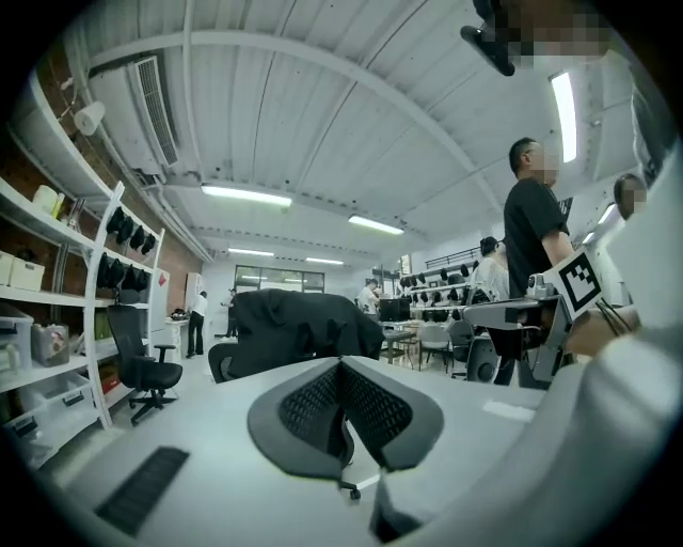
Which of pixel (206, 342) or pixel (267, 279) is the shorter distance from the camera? pixel (206, 342)
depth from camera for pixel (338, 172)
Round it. 7 ft
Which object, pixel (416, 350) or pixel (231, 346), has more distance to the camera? pixel (416, 350)
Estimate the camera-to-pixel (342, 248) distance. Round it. 17 ft
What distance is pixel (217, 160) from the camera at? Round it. 5 ft
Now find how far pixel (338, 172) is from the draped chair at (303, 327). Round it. 8 ft
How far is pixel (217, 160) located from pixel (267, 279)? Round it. 13 ft
